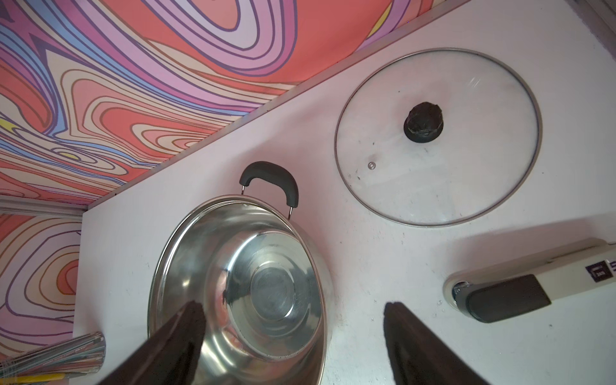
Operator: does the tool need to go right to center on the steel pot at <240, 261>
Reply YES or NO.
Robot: NO
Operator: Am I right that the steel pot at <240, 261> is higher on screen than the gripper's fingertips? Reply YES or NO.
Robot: YES
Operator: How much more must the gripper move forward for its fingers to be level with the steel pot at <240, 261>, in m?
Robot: 0.232m
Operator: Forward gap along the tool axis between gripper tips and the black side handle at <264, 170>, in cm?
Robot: 18.2cm
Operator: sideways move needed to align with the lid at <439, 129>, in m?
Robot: right by 0.176m
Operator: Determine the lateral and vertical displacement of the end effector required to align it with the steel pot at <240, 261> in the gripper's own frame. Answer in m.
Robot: left by 0.108m, down by 0.189m
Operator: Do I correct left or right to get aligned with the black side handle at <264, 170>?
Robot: left
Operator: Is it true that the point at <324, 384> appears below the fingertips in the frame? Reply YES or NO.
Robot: YES
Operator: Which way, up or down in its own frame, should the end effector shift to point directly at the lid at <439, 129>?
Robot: up
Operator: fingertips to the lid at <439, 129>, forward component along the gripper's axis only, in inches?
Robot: 8.5in
